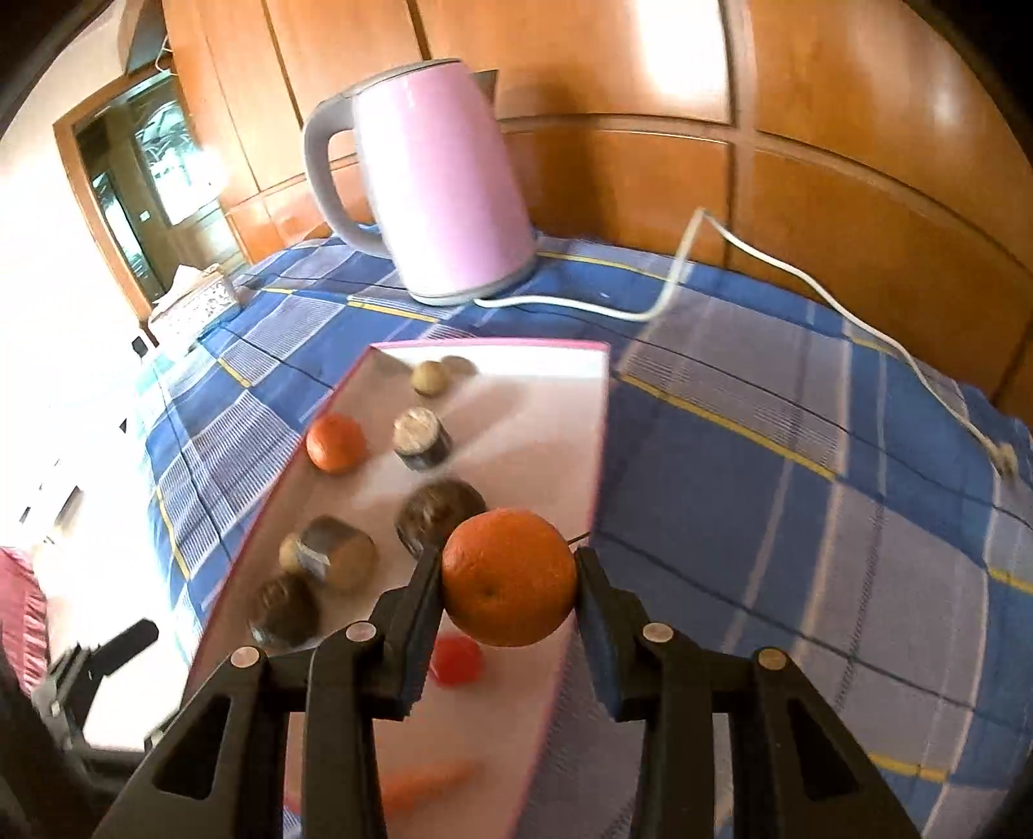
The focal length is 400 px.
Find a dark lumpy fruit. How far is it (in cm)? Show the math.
Location: (428, 517)
Edges: (401, 541), (469, 485)
Apparent size = √((469 − 401)² + (541 − 485)²) = 88 px
True size ≈ 4.5 cm
Depth = focal length × true size / apparent size = 400 × 4.5 / 88 = 20.5 cm
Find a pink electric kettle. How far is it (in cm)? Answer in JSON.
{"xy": [443, 190], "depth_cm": 28.4}
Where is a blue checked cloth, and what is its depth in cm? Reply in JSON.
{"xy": [791, 496], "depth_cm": 19.1}
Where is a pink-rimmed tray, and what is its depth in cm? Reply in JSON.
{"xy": [521, 412], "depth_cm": 25.5}
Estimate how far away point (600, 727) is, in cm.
13.8
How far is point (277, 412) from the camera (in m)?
0.32
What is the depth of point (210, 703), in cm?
4.8
